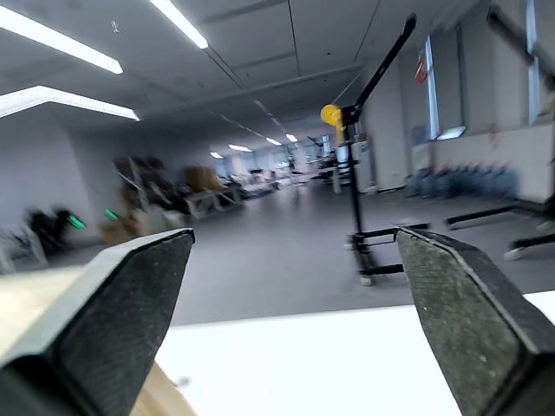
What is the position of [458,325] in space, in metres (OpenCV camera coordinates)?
(0.044, 0.026, 0.066)

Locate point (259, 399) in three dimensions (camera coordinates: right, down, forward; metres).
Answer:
(-0.027, 0.213, 0.315)

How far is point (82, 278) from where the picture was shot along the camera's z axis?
6.1cm

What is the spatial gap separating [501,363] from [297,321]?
41.8cm

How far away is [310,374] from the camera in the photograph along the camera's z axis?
1.108 ft

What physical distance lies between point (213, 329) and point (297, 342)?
15.6 cm

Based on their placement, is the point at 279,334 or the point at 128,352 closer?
the point at 128,352

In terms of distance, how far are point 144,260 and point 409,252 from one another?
83mm

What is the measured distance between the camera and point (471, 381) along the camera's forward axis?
6.1cm

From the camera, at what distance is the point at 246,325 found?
0.460m

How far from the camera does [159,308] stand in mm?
77

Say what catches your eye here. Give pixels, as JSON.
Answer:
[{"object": "seat", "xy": [26, 303]}]

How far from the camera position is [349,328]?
409mm

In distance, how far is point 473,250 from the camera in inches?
2.67

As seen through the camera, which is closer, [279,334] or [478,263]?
[478,263]

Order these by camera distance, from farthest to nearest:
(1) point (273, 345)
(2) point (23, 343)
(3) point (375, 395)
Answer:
(1) point (273, 345)
(3) point (375, 395)
(2) point (23, 343)

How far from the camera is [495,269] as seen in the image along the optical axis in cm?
6.2
